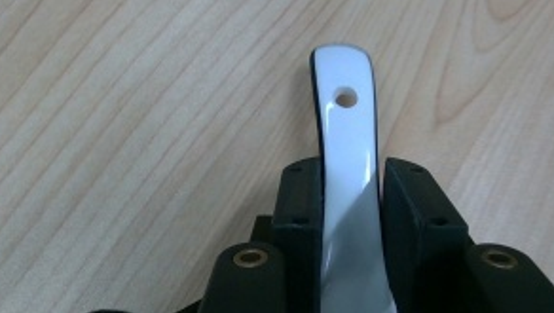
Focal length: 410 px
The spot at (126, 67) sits 128 millimetres from the camera.
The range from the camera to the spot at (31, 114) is 123 millimetres.
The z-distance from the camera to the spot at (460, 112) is 125 millimetres.
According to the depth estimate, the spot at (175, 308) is 106 millimetres from the camera.
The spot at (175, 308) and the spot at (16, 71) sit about 83 millimetres from each other.
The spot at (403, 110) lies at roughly 125 millimetres from the camera.
